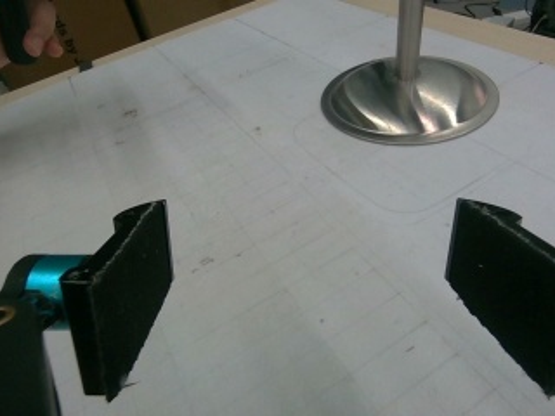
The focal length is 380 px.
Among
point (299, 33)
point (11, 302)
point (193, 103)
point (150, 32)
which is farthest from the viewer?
point (150, 32)

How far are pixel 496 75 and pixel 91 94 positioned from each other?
43.9 cm

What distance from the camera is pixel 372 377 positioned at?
0.564 feet

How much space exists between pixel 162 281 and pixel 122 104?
15.05 inches

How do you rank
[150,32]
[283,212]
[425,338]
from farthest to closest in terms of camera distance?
[150,32] > [283,212] > [425,338]

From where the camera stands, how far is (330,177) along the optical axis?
27.3cm

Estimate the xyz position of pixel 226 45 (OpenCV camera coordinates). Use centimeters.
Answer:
(-6.7, -21.2, 49.0)

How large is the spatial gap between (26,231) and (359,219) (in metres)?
0.251

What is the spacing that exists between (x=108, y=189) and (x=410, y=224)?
234mm

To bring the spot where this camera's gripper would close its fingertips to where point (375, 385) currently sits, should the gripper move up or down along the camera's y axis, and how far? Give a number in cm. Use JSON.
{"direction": "down", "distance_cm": 7.3}

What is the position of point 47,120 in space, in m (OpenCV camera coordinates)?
(-0.263, -0.100, 0.423)

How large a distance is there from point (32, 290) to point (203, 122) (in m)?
0.306

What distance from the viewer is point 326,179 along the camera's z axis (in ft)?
0.896

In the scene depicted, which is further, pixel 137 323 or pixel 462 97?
pixel 462 97

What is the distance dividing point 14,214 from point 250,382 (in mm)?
252

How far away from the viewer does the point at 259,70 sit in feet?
1.388

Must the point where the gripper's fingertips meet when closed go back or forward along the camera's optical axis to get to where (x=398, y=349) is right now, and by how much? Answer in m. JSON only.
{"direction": "forward", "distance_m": 0.067}

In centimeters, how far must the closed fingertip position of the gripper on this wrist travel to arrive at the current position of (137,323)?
5.2

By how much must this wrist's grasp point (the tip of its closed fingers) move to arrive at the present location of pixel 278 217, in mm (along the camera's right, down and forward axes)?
(-6, 0, 141)

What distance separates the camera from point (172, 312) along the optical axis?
0.698ft

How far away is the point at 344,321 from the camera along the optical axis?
193 mm

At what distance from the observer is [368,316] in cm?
19.3

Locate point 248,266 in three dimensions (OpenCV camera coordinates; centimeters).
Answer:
(-1.7, 3.5, 22.8)

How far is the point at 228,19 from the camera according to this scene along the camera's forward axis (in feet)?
1.847

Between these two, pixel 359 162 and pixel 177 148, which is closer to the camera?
pixel 359 162

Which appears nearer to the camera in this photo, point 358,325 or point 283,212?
point 358,325

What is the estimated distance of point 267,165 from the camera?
0.968 feet
